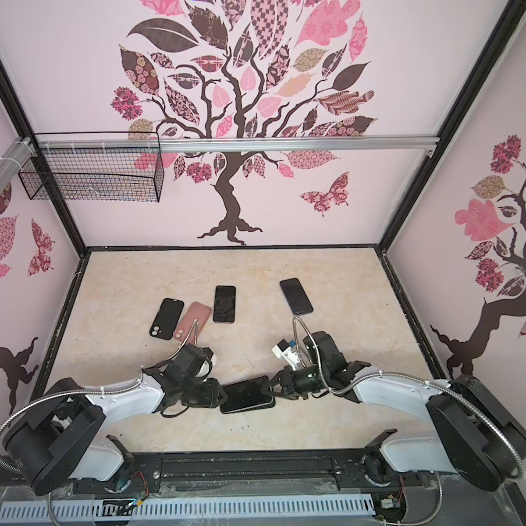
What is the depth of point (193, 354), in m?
0.702
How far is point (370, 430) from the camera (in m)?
0.820
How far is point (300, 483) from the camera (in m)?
0.739
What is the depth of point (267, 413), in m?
0.842
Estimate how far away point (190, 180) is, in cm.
106.3
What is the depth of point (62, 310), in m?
1.109
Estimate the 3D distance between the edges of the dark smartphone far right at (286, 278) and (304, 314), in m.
0.145
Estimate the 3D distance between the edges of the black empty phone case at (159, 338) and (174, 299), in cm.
14.6
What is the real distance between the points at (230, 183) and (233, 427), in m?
0.756
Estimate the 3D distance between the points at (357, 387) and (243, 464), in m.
0.355
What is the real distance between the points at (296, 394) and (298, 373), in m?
0.049
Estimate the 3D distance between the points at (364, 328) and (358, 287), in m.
0.175
